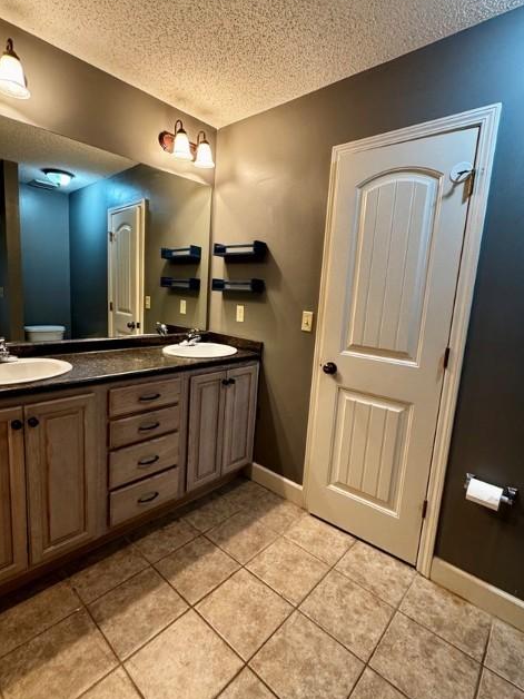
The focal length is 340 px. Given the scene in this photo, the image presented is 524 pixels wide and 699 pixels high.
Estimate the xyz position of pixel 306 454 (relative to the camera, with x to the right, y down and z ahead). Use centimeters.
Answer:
(27, 65, 212)

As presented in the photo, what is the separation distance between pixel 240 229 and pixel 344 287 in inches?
35.8

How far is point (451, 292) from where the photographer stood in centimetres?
152

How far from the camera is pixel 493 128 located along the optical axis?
4.54 ft

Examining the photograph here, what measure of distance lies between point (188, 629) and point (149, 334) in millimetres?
1616

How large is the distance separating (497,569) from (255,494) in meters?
1.30

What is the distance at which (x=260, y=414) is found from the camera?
236 cm

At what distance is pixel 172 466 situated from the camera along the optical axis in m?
1.88

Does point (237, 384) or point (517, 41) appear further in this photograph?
point (237, 384)

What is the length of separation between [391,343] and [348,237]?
23.6 inches

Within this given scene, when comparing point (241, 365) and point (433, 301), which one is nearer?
point (433, 301)

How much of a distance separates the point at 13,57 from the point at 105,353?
55.3 inches

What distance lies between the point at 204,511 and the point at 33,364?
127cm

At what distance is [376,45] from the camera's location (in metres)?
1.55

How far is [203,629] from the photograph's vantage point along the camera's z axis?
1350 millimetres

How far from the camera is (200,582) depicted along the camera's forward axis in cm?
156

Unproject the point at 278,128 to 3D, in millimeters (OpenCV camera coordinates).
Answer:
(99, -1379, 2061)

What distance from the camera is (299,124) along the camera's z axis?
1.97 meters

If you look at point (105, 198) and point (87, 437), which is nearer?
point (87, 437)

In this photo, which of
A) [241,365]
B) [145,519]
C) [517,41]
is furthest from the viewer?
[241,365]

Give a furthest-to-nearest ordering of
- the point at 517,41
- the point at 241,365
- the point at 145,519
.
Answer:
the point at 241,365 → the point at 145,519 → the point at 517,41

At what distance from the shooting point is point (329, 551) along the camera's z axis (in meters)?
1.83

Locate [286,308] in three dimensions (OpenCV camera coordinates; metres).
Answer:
(0.15, -0.26, 2.14)
